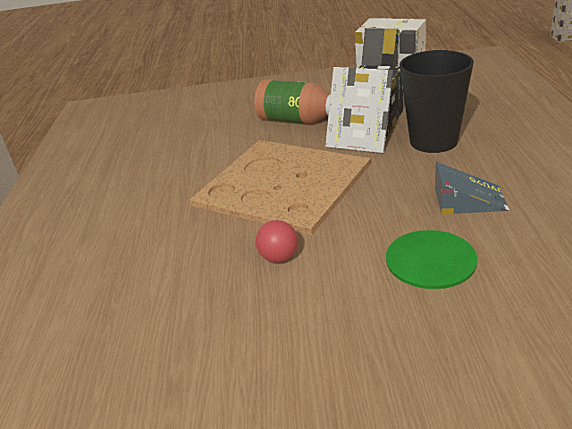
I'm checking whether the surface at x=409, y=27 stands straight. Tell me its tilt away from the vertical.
90 deg
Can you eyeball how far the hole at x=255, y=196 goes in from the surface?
0.003 metres
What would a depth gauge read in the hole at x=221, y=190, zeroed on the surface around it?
0.005 metres
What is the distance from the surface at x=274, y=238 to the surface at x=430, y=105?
0.271 metres
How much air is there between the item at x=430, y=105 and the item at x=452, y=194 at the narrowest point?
0.080 metres
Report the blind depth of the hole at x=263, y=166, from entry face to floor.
0.003 metres
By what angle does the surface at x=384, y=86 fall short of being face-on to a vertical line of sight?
62 deg
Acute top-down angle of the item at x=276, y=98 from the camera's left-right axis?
25 deg
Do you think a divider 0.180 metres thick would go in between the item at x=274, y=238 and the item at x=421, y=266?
no
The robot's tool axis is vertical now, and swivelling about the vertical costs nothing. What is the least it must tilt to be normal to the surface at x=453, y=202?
90 deg
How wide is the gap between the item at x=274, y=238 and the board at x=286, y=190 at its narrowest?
0.027 metres
